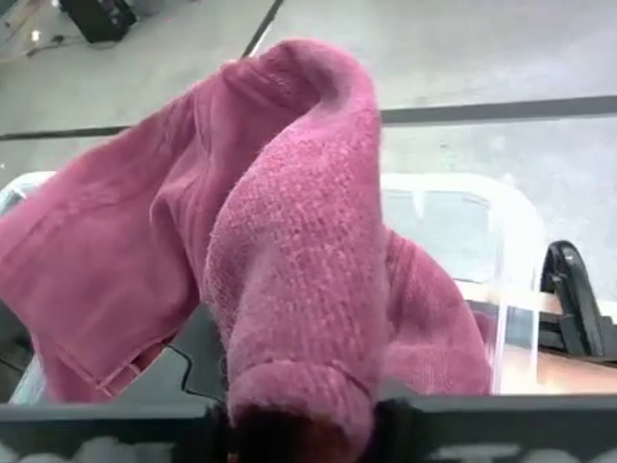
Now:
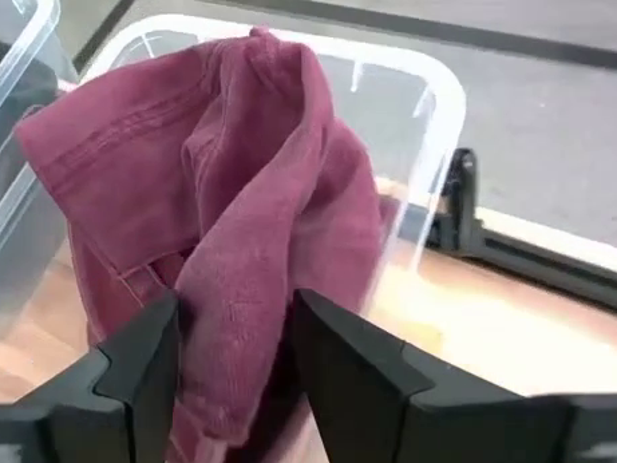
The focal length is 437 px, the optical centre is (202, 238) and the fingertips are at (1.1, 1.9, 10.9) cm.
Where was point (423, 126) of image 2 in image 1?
[500, 242]
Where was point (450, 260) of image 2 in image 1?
[586, 365]
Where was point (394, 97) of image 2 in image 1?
[463, 219]
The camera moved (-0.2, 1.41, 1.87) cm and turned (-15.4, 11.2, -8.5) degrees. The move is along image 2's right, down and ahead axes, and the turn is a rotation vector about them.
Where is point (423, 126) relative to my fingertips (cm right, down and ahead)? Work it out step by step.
Same point in image 1: (500, 242)
Lens distortion: small
Corrected for the turn = (500, 242) rotated by (15.4, -11.2, 8.5) degrees = (398, 163)
Parallax in y = 163 − 126 = 37 px
Pixels from centre = 163 − 238 = -75 px
Depth = (focal length × move down − pixels from centre × move ahead) ÷ parallax = (437 × 1.41 − (-75) × 1.87) ÷ 37 = (616.17 − (-140.25)) ÷ 37 = 756.42 ÷ 37 = 20.4 cm
Right of the camera = (x − centre x) × depth ÷ focal length = (423 − 202) × 20.4 ÷ 437 = 10.3 cm
Down from the camera = (y − centre y) × depth ÷ focal length = (126 − 238) × 20.4 ÷ 437 = -5.2 cm
From the fingertips = (right, down, depth) − fingertips = (10.3, -5.2, 20.4) − (1.1, 1.9, 10.9) = (9.2, -7.1, 9.5) cm
Between the fingers? no
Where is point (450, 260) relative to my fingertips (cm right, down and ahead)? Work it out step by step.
Same point in image 1: (586, 365)
Lens distortion: small, but the shift is too small to rely on once the turn is undone
Depth ≈ 29.8 cm
Right of the camera ≈ 17.1 cm
Down from the camera ≈ 1.5 cm
From the fingertips = (right, down, depth) − fingertips = (17.1, 1.5, 29.8) − (1.1, 1.9, 10.9) = (16.0, -0.4, 18.9) cm
Between the fingers? no
